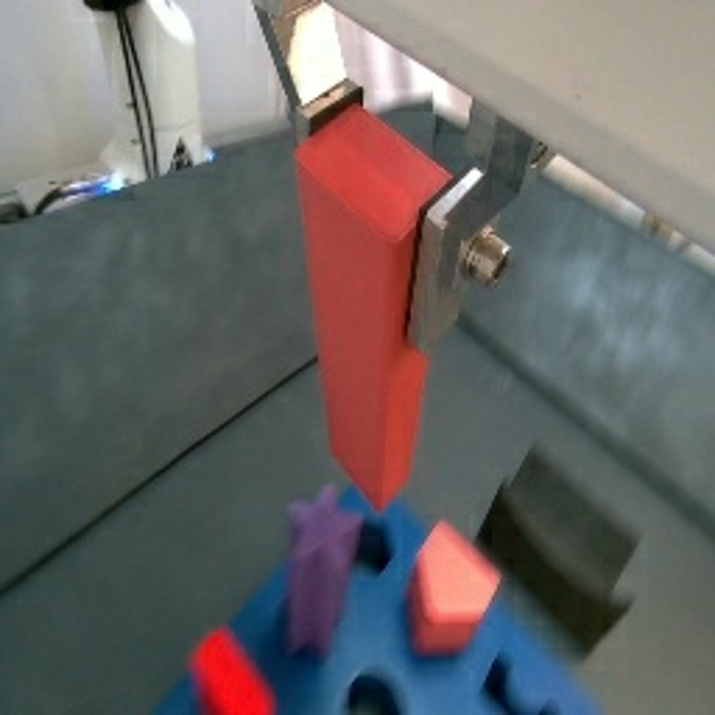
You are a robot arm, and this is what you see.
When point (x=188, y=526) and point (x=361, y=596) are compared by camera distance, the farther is point (x=188, y=526).
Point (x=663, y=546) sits 18.7 inches from the camera.
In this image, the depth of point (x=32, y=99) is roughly 28.7 inches.
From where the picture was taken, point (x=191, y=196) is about 18.3 inches away.
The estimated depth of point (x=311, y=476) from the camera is 18.2 inches.
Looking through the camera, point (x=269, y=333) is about 20.4 inches away.
